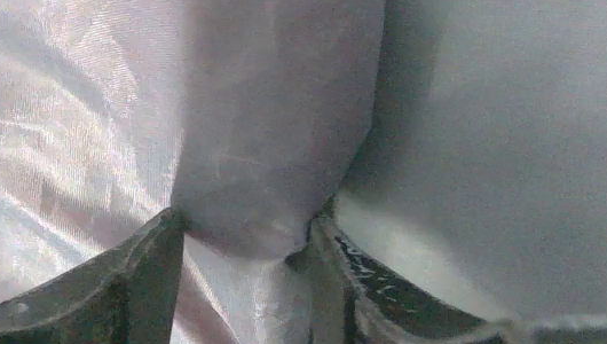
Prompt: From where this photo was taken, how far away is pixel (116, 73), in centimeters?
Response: 13.9 cm

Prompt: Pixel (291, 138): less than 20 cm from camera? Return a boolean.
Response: true

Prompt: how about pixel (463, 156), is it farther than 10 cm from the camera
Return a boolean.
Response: true

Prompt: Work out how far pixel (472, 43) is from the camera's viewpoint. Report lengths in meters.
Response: 0.129 m

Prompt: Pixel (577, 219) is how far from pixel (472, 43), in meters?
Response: 0.051 m

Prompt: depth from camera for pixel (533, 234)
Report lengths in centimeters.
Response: 13.4 cm

